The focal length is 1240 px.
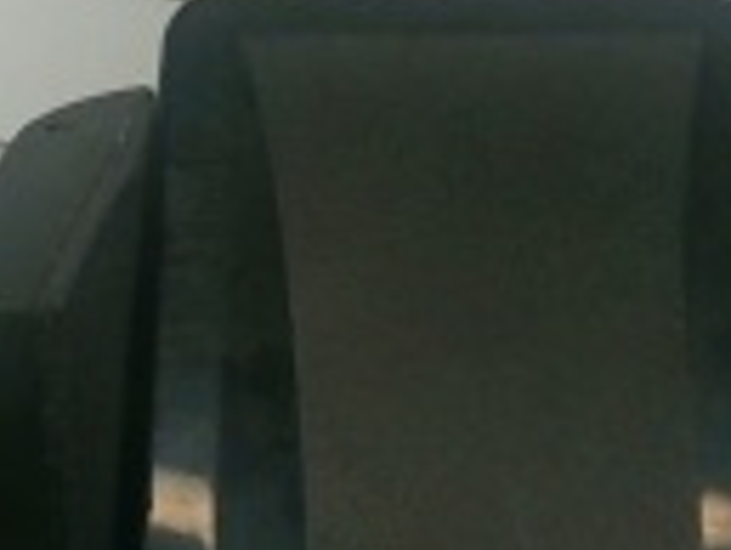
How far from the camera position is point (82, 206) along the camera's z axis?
3.16 inches

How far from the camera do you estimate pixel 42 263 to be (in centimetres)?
7.3

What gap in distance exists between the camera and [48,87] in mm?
129

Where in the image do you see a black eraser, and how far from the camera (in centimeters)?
(456, 371), 8.0 centimeters

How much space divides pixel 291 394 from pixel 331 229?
12mm

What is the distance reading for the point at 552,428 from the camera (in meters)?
0.078

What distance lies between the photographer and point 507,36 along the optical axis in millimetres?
93

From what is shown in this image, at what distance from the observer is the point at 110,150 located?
0.088m

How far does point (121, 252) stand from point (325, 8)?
0.026 meters

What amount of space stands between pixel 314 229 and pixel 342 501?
1.9 cm

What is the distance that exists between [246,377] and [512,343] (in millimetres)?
17

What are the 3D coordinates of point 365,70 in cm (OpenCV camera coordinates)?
(0.0, -1.5, 9.1)

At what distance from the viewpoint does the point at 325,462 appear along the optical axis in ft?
0.254

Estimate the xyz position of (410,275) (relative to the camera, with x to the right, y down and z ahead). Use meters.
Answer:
(0.003, 0.000, 0.084)

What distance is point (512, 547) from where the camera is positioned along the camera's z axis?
0.245 ft
